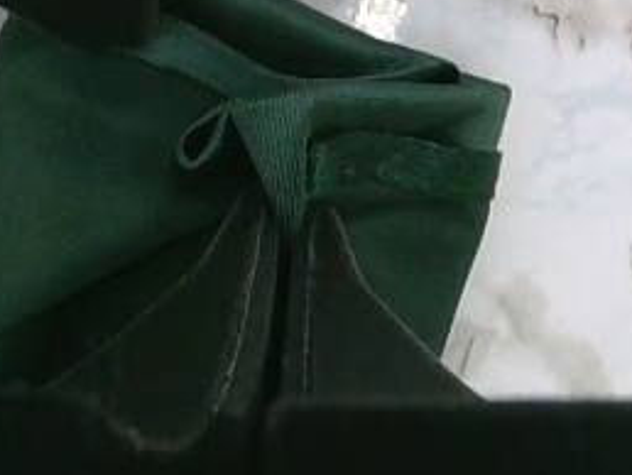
distance to point [417, 282] minus distance to point [324, 135] = 3 centimeters
3D distance between point [417, 282] and point [57, 363] = 6 centimeters
sensor-to-point [160, 422] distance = 7 centimeters
point [630, 307] depth from viewpoint = 19 centimeters
point [390, 6] depth estimate = 17 centimeters
point [140, 121] observed depth = 16 centimeters
